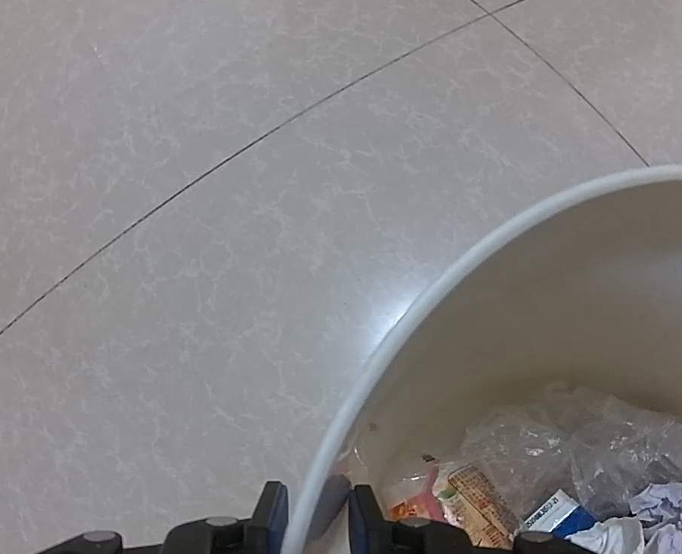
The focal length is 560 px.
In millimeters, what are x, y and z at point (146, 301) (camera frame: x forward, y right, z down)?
(392, -141, 15)

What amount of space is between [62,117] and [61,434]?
28.5cm

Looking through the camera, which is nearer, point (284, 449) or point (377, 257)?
point (284, 449)

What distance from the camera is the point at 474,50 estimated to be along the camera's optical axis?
45.4 cm

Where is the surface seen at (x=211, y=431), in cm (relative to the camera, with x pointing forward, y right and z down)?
(35.8, -8.6, 10.1)

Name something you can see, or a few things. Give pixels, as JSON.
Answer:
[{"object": "plastic bag", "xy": [589, 446]}]

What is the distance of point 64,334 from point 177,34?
293 millimetres

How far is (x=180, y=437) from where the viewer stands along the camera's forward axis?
14.08 inches

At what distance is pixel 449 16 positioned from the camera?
47.0 centimetres

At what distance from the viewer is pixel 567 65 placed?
447mm

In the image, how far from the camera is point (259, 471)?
34.8 centimetres

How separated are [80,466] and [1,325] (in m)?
0.138

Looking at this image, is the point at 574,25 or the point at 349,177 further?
the point at 574,25

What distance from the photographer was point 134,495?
13.59 inches

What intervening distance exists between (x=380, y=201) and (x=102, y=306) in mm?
218

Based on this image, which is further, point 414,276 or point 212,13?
point 212,13

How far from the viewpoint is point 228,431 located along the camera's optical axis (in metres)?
0.358

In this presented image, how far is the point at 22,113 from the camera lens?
467mm
